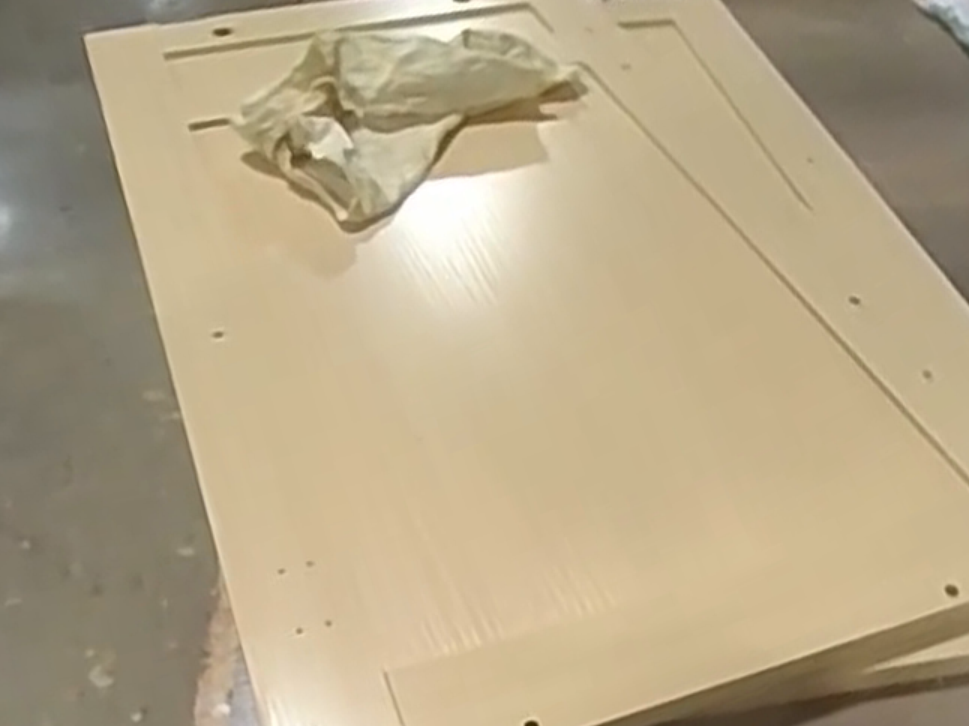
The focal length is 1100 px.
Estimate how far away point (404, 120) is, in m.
0.68
